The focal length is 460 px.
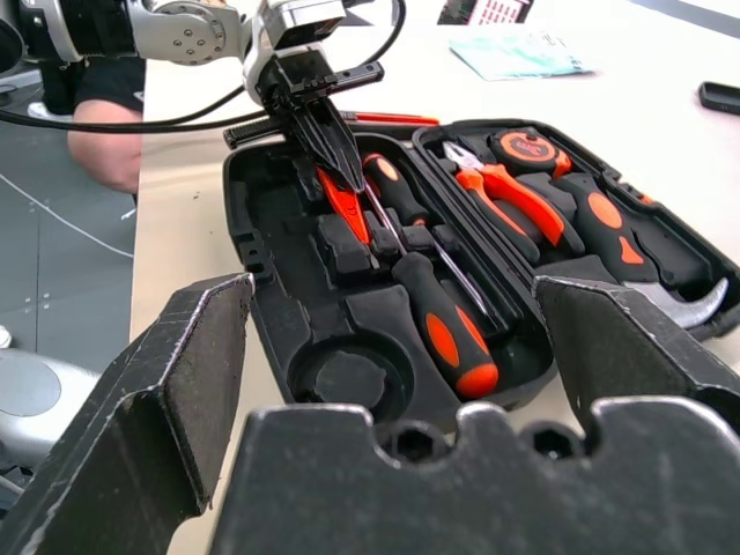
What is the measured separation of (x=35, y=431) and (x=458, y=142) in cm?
40.1

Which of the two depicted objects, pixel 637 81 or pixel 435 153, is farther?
pixel 637 81

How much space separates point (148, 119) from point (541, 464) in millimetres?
470

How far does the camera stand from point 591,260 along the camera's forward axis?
28.1cm

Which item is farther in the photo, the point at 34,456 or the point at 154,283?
the point at 34,456

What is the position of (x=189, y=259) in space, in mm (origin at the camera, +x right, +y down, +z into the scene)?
(-115, -10, 296)

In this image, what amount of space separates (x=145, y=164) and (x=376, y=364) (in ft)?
0.89

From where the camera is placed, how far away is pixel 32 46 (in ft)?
1.02

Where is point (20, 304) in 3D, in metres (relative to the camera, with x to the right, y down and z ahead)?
(-0.841, 0.073, 1.098)

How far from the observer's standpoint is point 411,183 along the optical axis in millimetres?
342

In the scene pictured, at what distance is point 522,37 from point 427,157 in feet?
1.47

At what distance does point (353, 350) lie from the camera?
229mm

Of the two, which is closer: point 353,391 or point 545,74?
point 353,391

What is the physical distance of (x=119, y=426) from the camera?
0.06 metres

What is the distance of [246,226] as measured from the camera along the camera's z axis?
10.83 inches

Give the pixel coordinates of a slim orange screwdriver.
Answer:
(392, 116)

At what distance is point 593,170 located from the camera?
1.186 ft

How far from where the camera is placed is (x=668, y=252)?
294 millimetres
